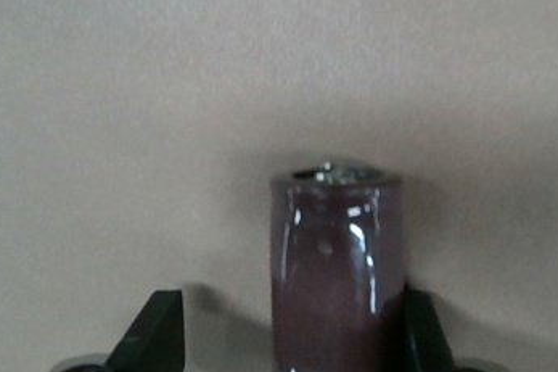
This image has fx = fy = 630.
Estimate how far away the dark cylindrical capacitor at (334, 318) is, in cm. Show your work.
Real size ≈ 2.9 cm
Endpoints: (272, 318), (401, 318)
Size in the image = 401 − 272 = 129 px
Distance from the camera = focal length × real size ÷ size in the image = 630 × 2.9 ÷ 129 = 14.2 cm
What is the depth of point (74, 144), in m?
0.167
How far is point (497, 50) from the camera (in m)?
0.150
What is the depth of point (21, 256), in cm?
17.0
